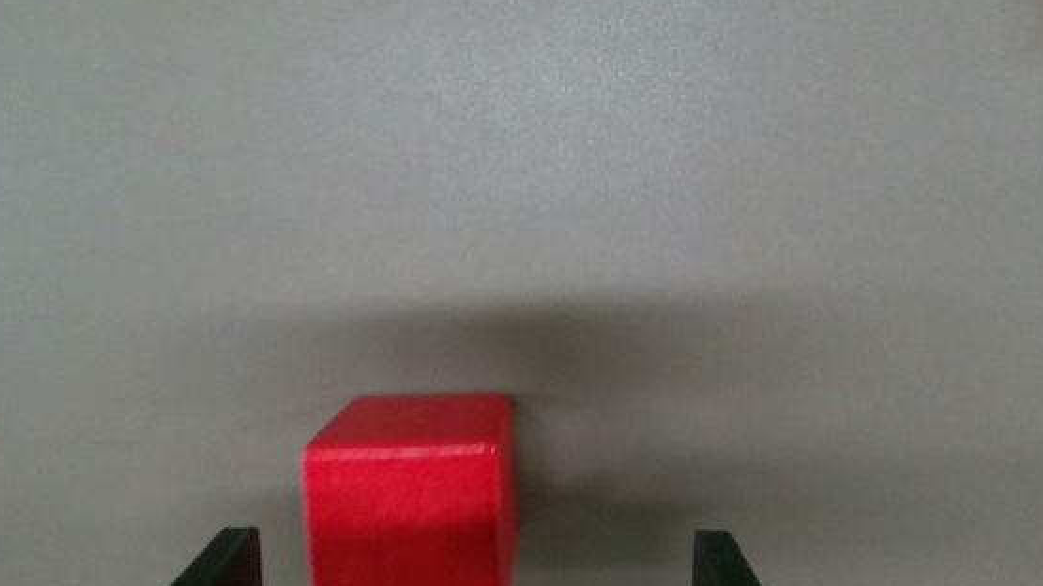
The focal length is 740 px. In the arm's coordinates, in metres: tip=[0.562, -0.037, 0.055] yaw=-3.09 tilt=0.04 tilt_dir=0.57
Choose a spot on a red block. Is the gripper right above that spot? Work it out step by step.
Red block: pixel (408, 478)
Where the gripper would land: (486, 513)
Gap right in the image ≈ -0.020 m
Gap up in the image ≈ 0.009 m
Image right, in the arm's axes = (cos(yaw), sin(yaw)) = (cos(-3.09), sin(-3.09)) = (-0.999, -0.052)
Image up, in the arm's axes = (-sin(yaw), cos(yaw)) = (0.052, -0.999)
Move = gap right × image right + gap up × image up = -0.020 × (-0.999, -0.052) + 0.009 × (0.052, -0.999) = (0.020, -0.008) m
New position = tip + move = (0.562, -0.037) + (0.020, -0.008) = (0.582, -0.045) m
Distance to move = √(0.020² + (-0.008)²) = 0.022 m
Lined up (within 0.02 m)? 0.022 ≥ 0.02, so no
